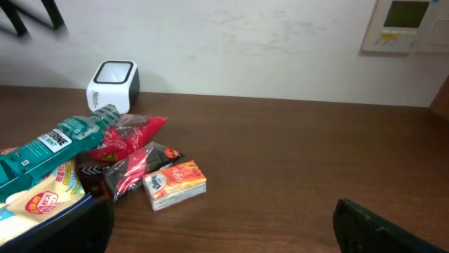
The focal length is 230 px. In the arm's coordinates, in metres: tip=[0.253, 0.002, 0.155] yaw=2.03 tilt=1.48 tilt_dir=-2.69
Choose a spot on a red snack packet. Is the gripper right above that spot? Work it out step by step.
Red snack packet: at (128, 134)
Going straight down, the gripper lands: below the image
Gap right in the image ≈ -0.151 m
Gap up in the image ≈ 0.252 m
Image right, in the arm's axes = (cos(yaw), sin(yaw)) = (cos(2.03), sin(2.03)) = (-0.443, 0.896)
Image up, in the arm's axes = (-sin(yaw), cos(yaw)) = (-0.896, -0.443)
Move = gap right × image right + gap up × image up = -0.151 × (-0.443, 0.896) + 0.252 × (-0.896, -0.443) = (-0.159, -0.247) m
Target = tip + move = (0.253, 0.002) + (-0.159, -0.247) = (0.094, -0.245) m
Length of the move = √((-0.159)² + (-0.247)²) = 0.294 m
Lined up (within 0.02 m)? 0.294 ≥ 0.02, so no
